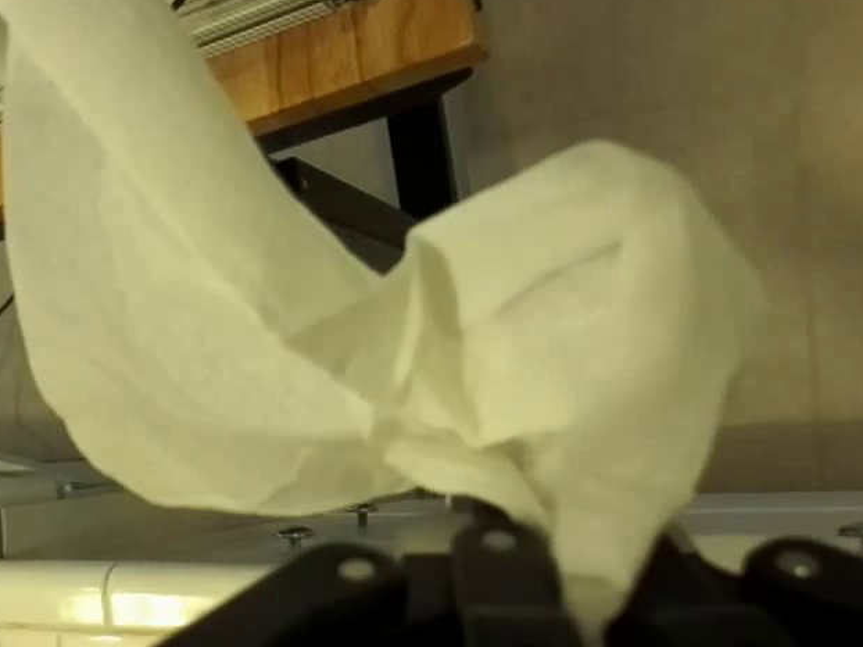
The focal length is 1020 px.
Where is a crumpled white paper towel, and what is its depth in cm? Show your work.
Position in the image: (186, 232)
Opposite edges: (1, 127), (698, 480)
Apparent size = √((698 − 1)² + (480 − 127)²) = 781 px
Actual size ≈ 11.5 cm
Distance = focal length × actual size / apparent size = 1020 × 11.5 / 781 = 15.0 cm
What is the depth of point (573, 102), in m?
1.499
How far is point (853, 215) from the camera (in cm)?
136.4
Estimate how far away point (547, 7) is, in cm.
151.1
